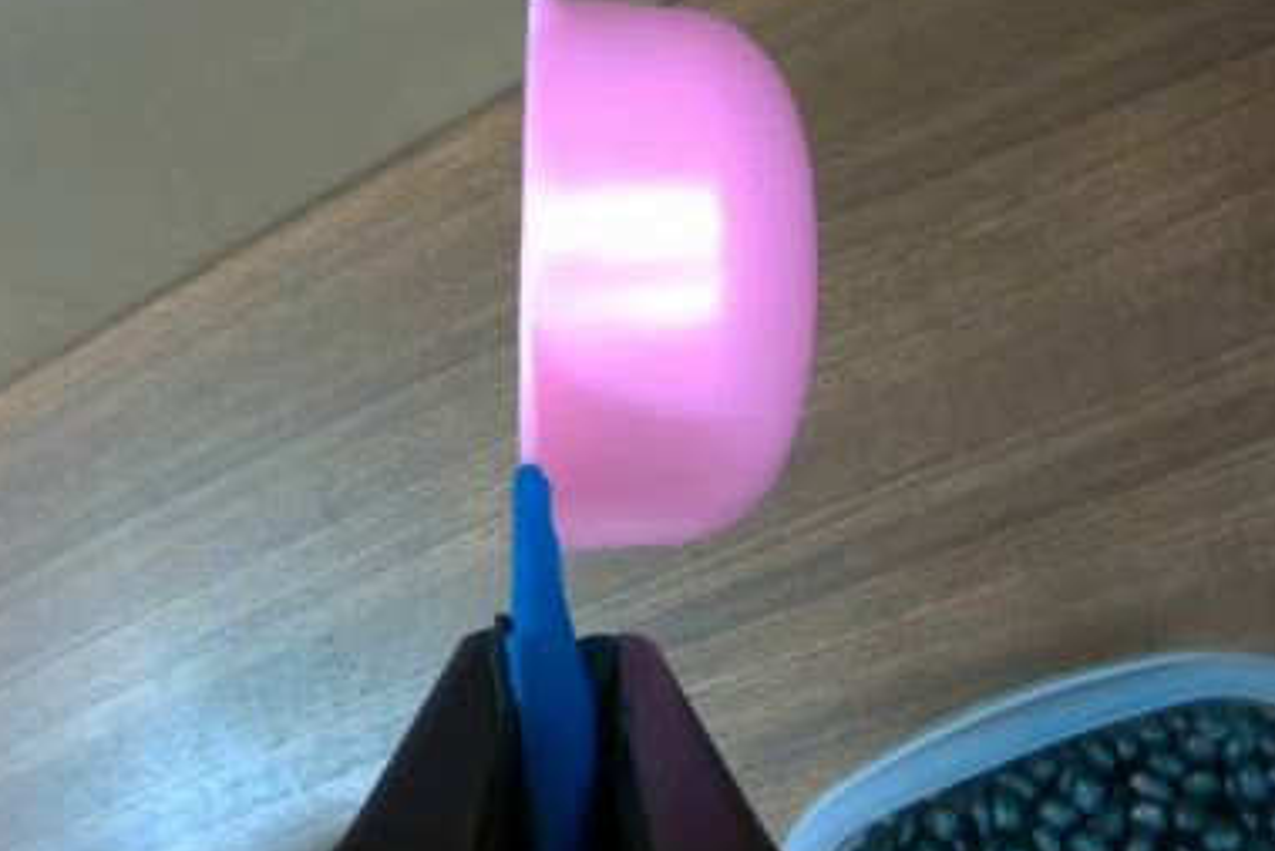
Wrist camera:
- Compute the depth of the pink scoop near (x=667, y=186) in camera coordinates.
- 4.2 inches
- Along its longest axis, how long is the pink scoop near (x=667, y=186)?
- 2.3 inches
